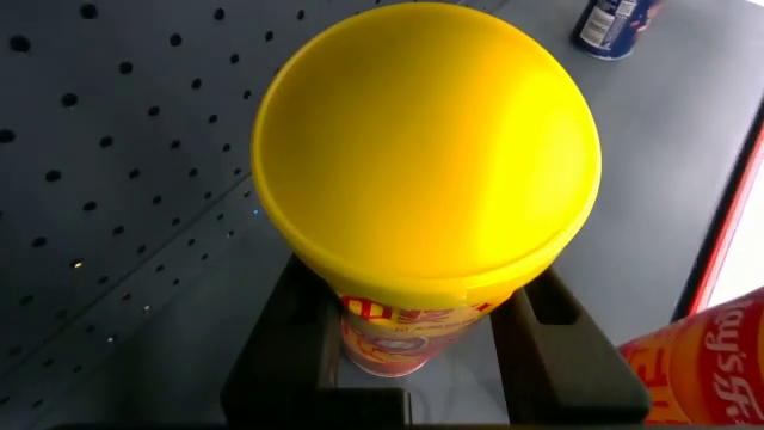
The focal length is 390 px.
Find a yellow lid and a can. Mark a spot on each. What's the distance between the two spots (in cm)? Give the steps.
Yellow lid: pixel (425, 142), depth: about 6.6 cm
Can: pixel (614, 22), depth: about 37.9 cm
Gap across the image: about 28.8 cm
Depth gap = 37.9 - 6.6 = 31.3 cm
Distance = sqrt(gap across the image^2 + depth gap^2) = sqrt(28.8^2 + 31.3^2) = 42.5 cm
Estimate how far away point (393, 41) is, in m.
0.075
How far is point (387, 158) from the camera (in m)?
0.066
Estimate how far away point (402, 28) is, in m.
0.076
